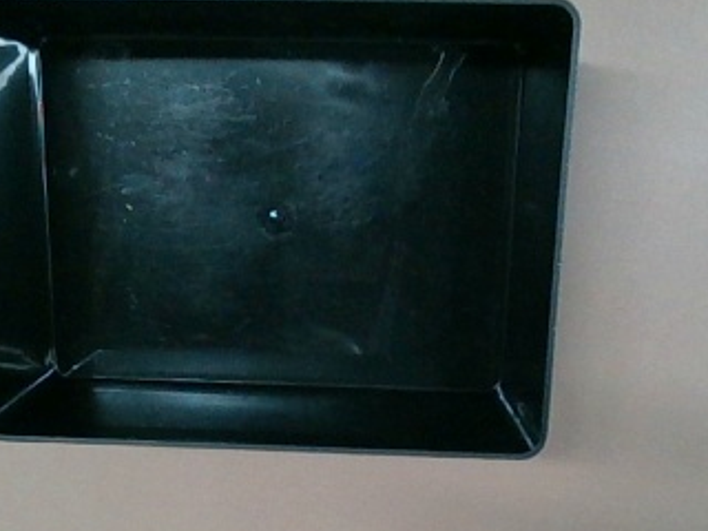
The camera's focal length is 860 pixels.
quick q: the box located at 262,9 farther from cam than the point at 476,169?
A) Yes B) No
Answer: B) No
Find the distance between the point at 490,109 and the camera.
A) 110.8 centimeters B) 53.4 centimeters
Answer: B) 53.4 centimeters
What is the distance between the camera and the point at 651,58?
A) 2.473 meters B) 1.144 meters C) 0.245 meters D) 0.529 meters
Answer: D) 0.529 meters
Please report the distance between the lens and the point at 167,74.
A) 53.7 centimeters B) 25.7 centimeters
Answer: A) 53.7 centimeters
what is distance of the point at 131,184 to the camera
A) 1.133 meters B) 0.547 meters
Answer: B) 0.547 meters
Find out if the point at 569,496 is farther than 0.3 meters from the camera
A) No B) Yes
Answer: B) Yes
